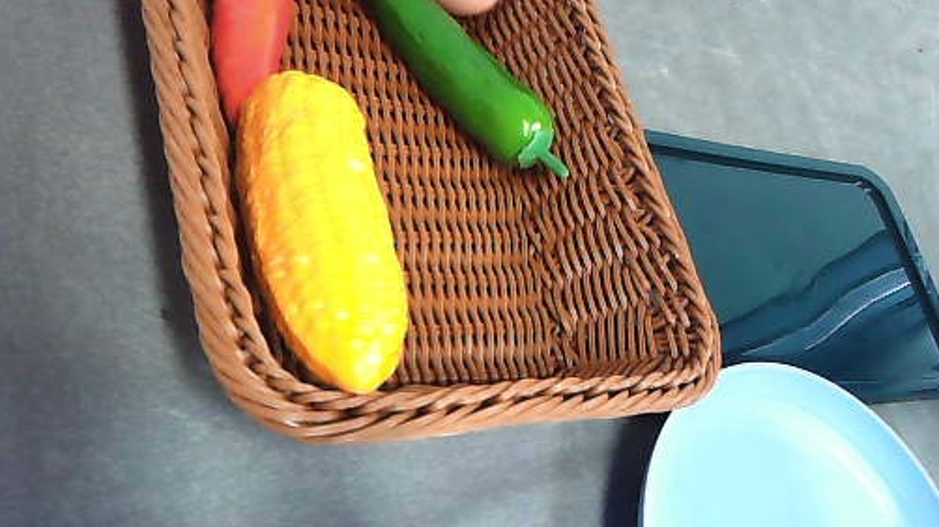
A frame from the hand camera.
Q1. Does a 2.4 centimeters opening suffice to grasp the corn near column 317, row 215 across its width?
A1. no

